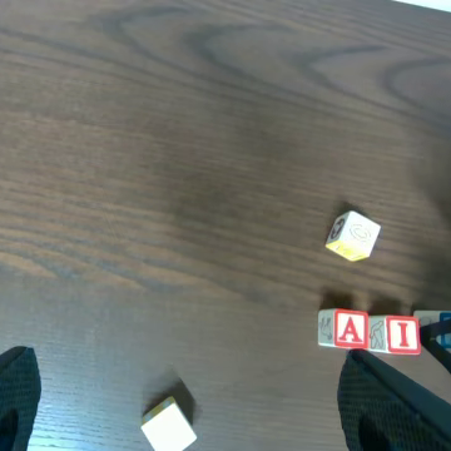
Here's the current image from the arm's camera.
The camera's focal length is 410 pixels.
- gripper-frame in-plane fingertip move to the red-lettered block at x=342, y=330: 12.6 cm to the right, 14.6 cm down.
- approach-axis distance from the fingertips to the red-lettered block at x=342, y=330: 18.5 cm.
